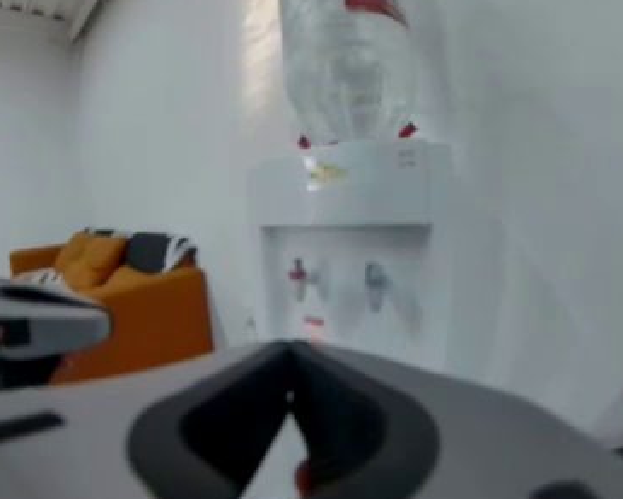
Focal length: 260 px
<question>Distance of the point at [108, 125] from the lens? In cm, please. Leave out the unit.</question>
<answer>132.5</answer>
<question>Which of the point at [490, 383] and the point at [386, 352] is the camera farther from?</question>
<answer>point at [490, 383]</answer>
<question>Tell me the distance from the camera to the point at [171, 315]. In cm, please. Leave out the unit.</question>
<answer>85.1</answer>
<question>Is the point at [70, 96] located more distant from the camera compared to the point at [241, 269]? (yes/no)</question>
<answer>Yes.</answer>
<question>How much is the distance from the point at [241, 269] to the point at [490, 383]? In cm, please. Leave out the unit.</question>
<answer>78.9</answer>
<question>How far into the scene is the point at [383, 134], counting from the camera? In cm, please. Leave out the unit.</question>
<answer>38.7</answer>
